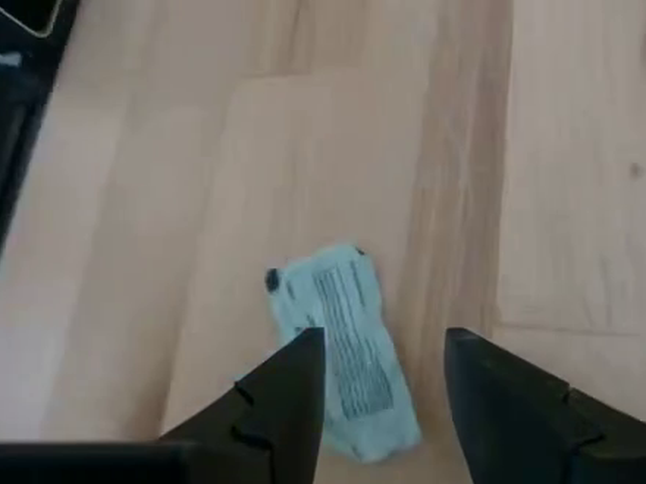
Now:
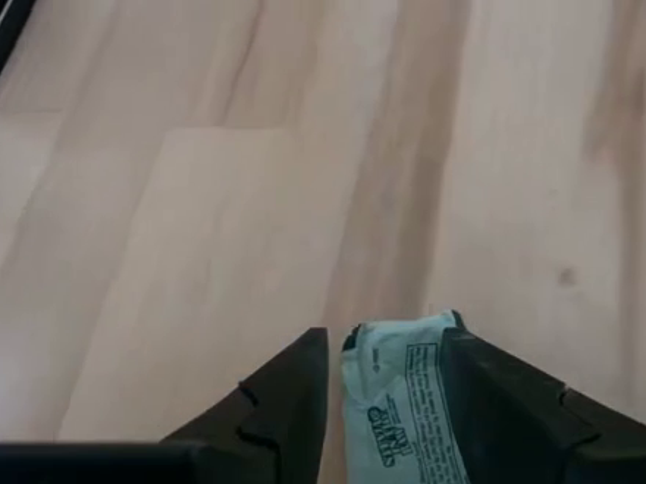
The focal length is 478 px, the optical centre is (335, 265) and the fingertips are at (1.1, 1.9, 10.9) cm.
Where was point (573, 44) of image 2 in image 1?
out of view
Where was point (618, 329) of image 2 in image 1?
out of view
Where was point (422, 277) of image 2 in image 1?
[496, 192]
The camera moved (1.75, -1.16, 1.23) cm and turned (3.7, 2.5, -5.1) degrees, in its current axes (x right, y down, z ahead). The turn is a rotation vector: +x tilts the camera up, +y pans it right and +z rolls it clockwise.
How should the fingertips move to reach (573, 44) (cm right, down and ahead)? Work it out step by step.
Same point in image 1: out of view, so can't triangulate
Depth ~ 12.9 cm
Right of the camera = (x - centre x) * depth / focal length = (573 - 335) * 12.9 / 478 = 6.4 cm
Down from the camera = (y - centre y) * depth / focal length = (44 - 265) * 12.9 / 478 = -6.0 cm
Offset = (right, down, depth) - fingertips = (6.4, -6.0, 12.9) - (1.1, 1.9, 10.9) = (5.3, -7.9, 2.0) cm
Between the fingers? no
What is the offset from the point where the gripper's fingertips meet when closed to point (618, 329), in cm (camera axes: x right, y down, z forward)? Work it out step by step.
Same point in image 1: out of view, so can't triangulate
Depth ~ 10.3 cm
Right of the camera = (x - centre x) * depth / focal length = (618 - 335) * 10.3 / 478 = 6.1 cm
Down from the camera = (y - centre y) * depth / focal length = (329 - 265) * 10.3 / 478 = 1.4 cm
Offset = (right, down, depth) - fingertips = (6.1, 1.4, 10.3) - (1.1, 1.9, 10.9) = (5.0, -0.5, -0.6) cm
Between the fingers? no
